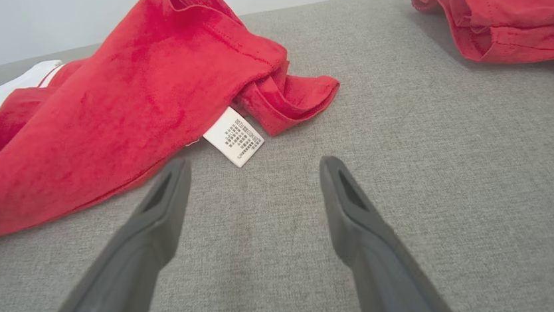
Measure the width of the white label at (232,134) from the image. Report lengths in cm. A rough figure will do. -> The white label at (232,134): about 3cm.
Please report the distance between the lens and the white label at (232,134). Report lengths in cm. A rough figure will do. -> I'd say 21cm.
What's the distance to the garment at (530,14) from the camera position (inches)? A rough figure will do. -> I'd estimate 8in.
